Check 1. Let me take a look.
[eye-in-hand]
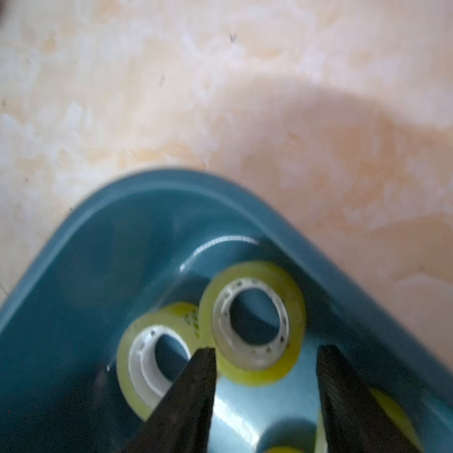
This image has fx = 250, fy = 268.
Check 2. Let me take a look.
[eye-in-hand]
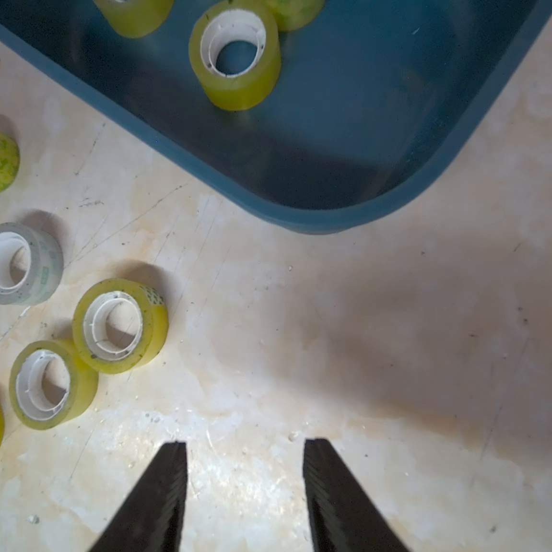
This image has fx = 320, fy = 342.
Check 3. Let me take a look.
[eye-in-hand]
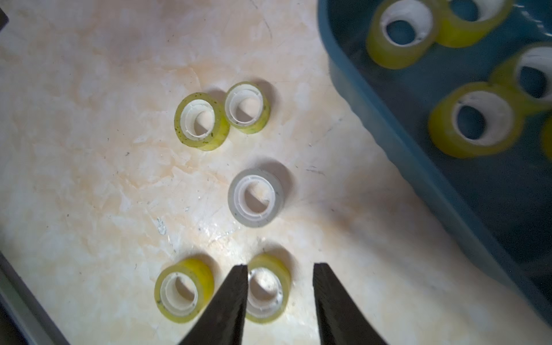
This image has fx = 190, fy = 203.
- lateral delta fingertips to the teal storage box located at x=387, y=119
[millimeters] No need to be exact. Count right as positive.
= 58
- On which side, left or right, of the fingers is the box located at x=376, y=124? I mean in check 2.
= right
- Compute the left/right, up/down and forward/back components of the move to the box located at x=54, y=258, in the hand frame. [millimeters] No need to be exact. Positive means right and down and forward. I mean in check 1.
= -66, -43, 4
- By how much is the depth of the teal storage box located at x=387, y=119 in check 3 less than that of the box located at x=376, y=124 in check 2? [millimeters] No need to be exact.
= 70
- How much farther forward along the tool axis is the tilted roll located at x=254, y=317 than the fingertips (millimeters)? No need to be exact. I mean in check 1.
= 28
